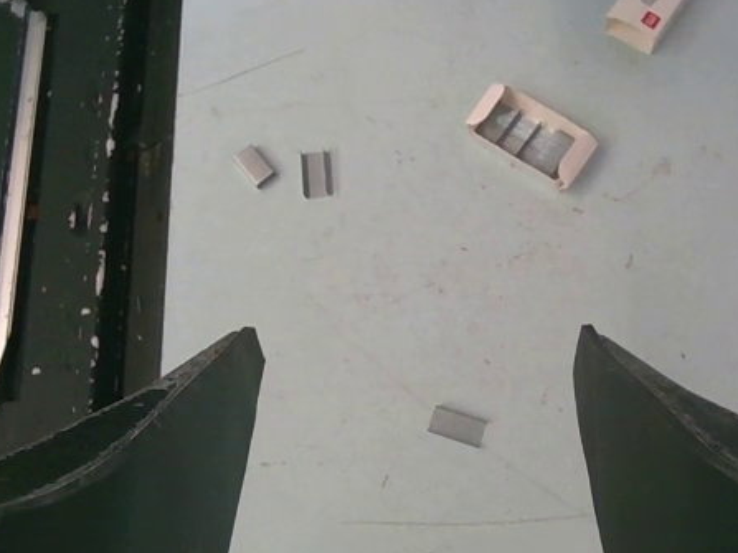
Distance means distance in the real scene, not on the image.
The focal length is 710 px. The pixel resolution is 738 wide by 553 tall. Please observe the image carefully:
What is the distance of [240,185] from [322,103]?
65mm

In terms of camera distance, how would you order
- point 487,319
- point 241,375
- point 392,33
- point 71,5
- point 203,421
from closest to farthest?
point 203,421 < point 241,375 < point 487,319 < point 392,33 < point 71,5

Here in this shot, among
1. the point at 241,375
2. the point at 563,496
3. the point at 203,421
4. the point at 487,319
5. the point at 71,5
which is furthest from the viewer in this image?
the point at 71,5

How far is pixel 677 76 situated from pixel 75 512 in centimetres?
38.7

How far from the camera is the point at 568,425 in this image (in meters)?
0.339

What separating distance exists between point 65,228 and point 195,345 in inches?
4.01

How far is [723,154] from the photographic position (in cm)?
36.3

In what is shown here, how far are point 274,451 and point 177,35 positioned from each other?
0.253 m

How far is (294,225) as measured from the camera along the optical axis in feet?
1.264

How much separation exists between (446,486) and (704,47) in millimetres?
275

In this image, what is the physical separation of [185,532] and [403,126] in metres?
0.313

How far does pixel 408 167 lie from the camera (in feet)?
1.262

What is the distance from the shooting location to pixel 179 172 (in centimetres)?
40.3

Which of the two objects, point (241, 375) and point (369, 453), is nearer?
point (241, 375)

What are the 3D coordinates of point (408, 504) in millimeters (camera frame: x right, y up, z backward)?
(19, -109, -341)

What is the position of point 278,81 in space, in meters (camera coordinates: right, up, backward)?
(-0.051, 0.111, -0.409)

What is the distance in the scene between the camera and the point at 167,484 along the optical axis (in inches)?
3.86

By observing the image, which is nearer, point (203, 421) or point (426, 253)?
point (203, 421)

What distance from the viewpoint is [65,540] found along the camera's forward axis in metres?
0.071

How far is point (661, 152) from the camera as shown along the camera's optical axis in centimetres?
36.7

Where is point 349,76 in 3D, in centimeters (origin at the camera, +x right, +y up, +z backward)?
(-1.1, 11.3, -40.3)

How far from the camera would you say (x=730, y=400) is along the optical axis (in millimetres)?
332

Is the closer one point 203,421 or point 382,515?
point 203,421
